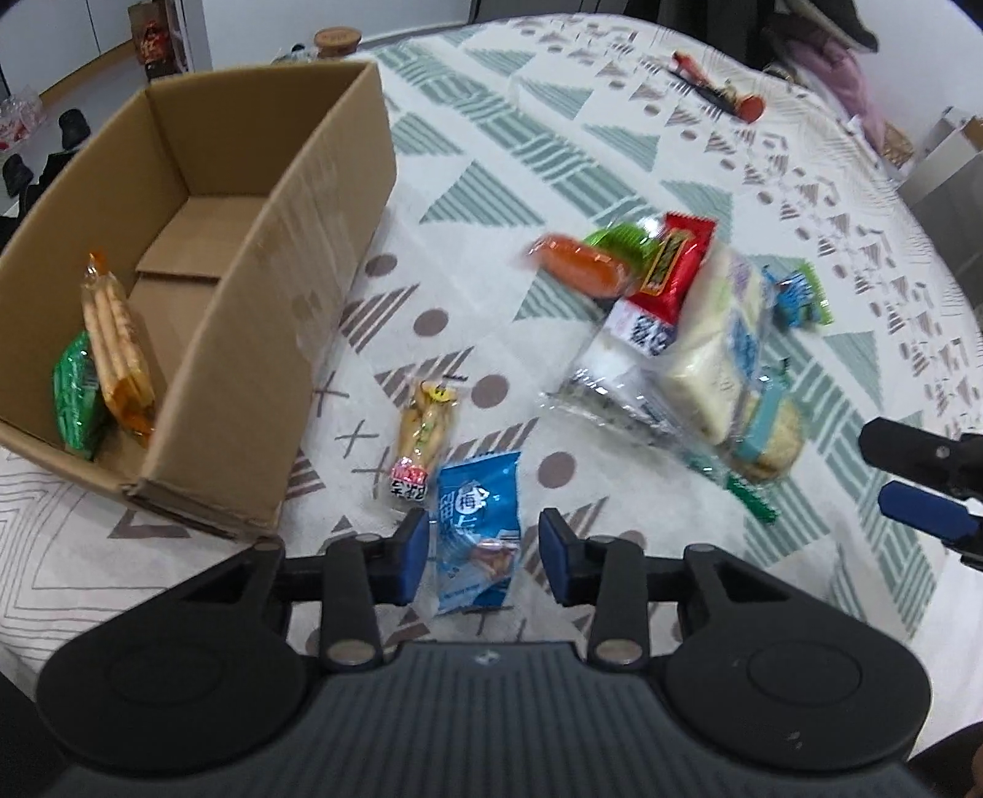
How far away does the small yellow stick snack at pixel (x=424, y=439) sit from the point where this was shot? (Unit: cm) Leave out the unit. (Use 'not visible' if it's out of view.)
18.4
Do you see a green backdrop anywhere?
no
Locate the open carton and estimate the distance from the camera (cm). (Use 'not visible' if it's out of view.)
(x=246, y=258), 11.4 centimetres
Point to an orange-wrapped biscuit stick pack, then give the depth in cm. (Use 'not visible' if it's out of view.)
(x=117, y=350), 15.6 centimetres
